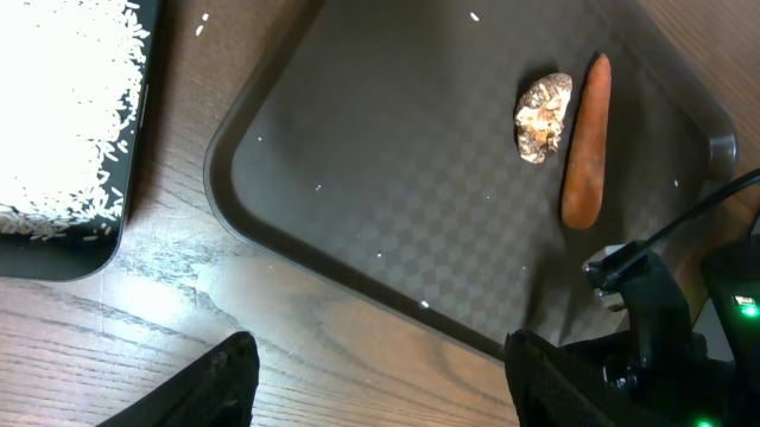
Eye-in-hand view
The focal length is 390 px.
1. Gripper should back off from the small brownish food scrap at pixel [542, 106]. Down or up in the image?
Down.
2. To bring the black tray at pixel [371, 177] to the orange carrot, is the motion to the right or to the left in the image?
Right.
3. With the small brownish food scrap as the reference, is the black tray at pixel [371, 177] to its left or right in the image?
Left.
